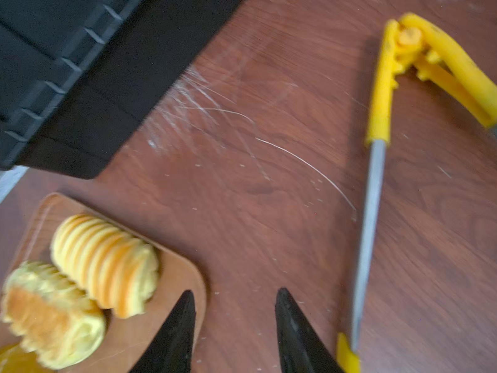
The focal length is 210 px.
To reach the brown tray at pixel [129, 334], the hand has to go left.
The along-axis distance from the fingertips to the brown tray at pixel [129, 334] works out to 6.5 cm.
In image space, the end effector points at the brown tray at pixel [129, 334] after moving down.
